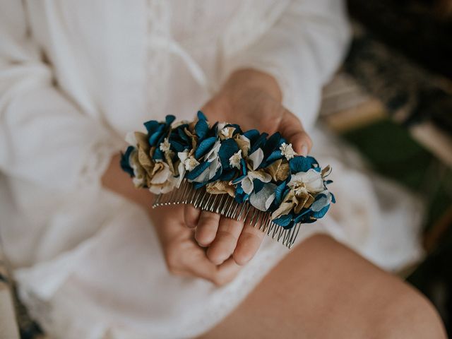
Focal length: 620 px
I'm trying to figure out if the point at column 148, row 90 or the hair comb located at column 229, row 174 is closer to the camera. Which?
a. the hair comb located at column 229, row 174
b. the point at column 148, row 90
a
How much more remote from the camera is the point at column 93, row 191 than the point at column 222, row 195?
a. 2.3 cm
b. 23.2 cm
c. 10.8 cm
d. 5.0 cm
c
Depth to the point at column 89, row 55, please.
a. 13.8 cm
b. 26.3 cm
c. 50.2 cm
d. 7.2 cm
c
how far between the hair comb located at column 229, row 174 and the point at column 222, row 195
In centimetres, please.
2.2 cm
